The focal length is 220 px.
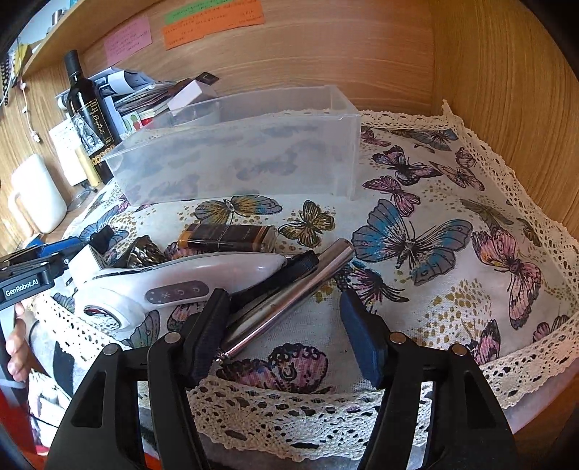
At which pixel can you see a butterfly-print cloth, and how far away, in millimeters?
[416,203], 172 millimeters

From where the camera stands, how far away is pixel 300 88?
0.243 meters

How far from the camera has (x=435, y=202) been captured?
0.167 metres

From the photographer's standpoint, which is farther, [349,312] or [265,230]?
[265,230]

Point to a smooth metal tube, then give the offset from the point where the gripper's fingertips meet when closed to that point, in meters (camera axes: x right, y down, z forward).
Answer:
(290, 300), offset (0.002, -0.003, -0.010)

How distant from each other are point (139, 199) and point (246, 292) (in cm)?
18.5

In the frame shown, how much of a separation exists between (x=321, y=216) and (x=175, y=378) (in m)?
0.147

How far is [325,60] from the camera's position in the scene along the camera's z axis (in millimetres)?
298

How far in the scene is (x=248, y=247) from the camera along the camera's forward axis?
5.31 inches

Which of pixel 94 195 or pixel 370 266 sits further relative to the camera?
pixel 94 195

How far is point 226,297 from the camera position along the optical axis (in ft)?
0.350

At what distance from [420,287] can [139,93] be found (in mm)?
465

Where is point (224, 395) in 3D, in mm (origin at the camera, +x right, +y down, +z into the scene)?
(-30, 77, 89)

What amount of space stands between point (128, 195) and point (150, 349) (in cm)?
21.6

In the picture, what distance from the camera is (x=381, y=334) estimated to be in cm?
7.3

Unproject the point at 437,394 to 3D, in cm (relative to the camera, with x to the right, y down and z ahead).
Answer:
(5.0, 5.0, 4.6)

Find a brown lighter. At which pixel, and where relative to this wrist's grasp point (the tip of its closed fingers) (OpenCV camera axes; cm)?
(228, 237), offset (-3.8, -3.8, 1.5)

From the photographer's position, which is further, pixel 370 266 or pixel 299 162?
pixel 299 162

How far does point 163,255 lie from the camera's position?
0.149 meters

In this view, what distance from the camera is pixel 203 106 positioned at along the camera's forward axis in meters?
0.270

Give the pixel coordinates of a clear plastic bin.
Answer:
[239,152]
